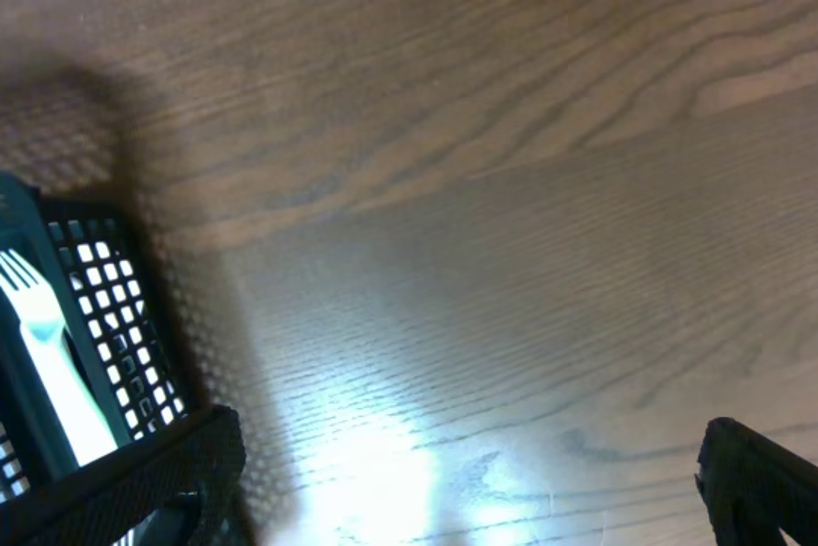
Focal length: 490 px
How far are you from the white plastic fork? Measure from the fingertips.
(A) 58.9 cm
(B) 31.6 cm
(C) 17.0 cm
B
